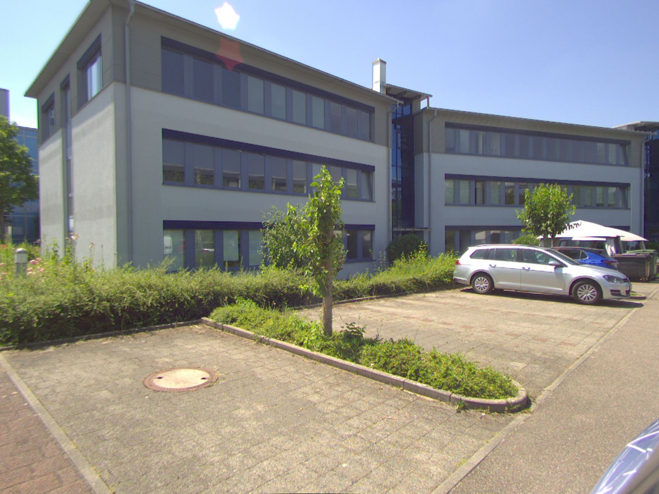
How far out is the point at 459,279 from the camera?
43.4 ft

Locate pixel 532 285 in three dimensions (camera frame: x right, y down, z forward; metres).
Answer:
(5.61, 1.01, 11.58)

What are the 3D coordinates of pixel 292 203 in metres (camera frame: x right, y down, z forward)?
(-0.47, -0.53, 5.19)

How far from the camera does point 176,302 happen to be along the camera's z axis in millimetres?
6920

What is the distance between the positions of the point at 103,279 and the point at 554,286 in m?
10.8

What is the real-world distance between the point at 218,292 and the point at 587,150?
106 feet

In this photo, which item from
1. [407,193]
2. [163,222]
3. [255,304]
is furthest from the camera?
[407,193]

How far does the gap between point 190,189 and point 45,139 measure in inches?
475

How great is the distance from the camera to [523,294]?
12134 mm

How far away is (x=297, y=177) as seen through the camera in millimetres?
19355

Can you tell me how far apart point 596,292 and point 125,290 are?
11.0 metres

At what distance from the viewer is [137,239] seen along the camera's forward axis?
45.5ft

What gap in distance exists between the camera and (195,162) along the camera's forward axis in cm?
1566

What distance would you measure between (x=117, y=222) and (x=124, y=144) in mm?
2551

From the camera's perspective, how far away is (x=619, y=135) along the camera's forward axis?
31.7 m

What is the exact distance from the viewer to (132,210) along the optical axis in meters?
13.7

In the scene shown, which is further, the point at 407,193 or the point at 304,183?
the point at 407,193

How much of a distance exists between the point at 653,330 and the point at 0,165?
127ft

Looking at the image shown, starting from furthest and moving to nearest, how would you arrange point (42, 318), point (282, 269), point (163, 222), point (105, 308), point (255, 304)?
point (163, 222)
point (282, 269)
point (255, 304)
point (105, 308)
point (42, 318)

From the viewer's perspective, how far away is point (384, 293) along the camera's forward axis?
1103 cm

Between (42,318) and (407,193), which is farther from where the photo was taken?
(407,193)

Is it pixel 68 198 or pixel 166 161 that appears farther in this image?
pixel 68 198

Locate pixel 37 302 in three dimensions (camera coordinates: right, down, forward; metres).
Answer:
(-3.93, 0.72, 5.35)
